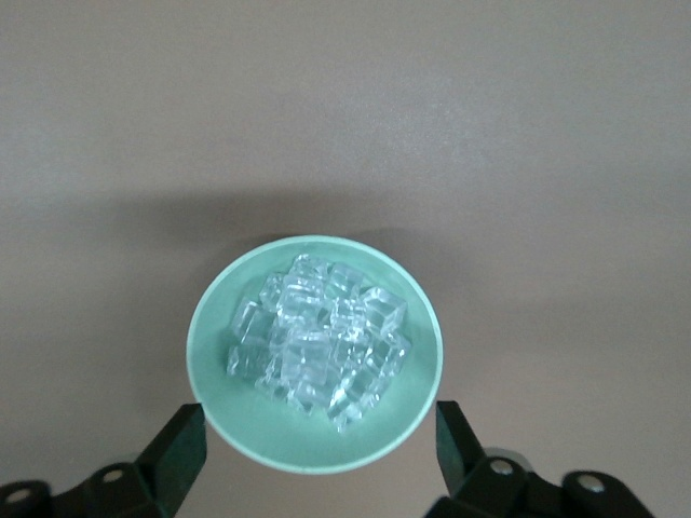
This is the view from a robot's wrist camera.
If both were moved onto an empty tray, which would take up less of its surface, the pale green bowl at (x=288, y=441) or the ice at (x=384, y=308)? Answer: the ice
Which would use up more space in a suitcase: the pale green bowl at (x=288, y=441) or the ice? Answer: the pale green bowl
